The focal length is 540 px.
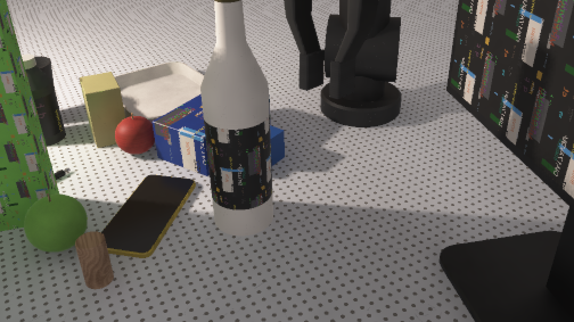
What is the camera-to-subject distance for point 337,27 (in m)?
0.843

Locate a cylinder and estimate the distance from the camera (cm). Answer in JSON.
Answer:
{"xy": [95, 259], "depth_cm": 57.4}

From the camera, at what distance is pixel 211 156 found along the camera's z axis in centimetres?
62.1

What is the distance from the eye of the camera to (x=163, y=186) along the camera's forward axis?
2.442ft

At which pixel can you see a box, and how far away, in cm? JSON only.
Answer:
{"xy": [103, 106], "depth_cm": 81.8}

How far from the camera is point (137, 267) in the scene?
0.623 meters

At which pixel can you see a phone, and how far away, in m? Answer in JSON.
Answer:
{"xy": [147, 215], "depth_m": 0.690}

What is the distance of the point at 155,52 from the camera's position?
1.199 metres

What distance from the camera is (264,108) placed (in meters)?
0.594
